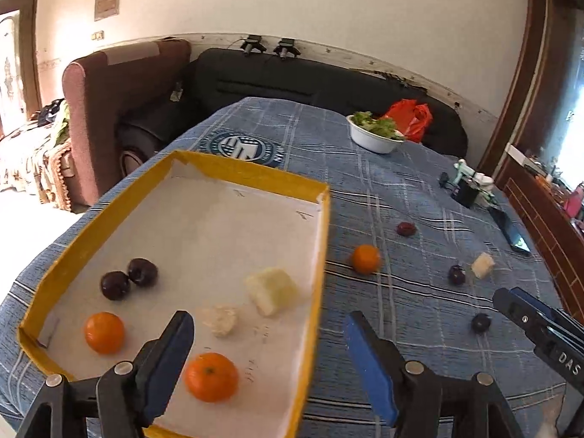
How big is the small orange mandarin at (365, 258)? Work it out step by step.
Physical size ≈ 3.3 cm
Edges: (365, 244), (365, 274)
Apparent size = 274 - 244 = 30 px
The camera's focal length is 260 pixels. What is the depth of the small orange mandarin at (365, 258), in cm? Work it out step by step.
Depth = focal length × physical size / apparent size = 260 × 3.3 / 30 = 28.6 cm
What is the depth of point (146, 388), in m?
0.064
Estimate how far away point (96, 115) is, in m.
0.968
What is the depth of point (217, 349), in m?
0.200
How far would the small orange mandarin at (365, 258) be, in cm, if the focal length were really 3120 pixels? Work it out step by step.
Depth = focal length × physical size / apparent size = 3120 × 3.3 / 30 = 343.2 cm
